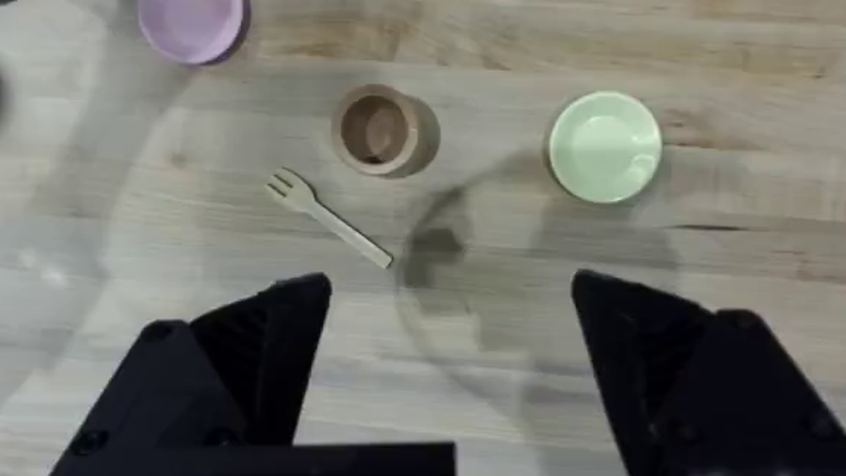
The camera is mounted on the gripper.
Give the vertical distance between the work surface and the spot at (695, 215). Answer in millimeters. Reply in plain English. Its height is 0 millimeters.
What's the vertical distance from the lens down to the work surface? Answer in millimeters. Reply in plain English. The camera is at 410 millimeters.
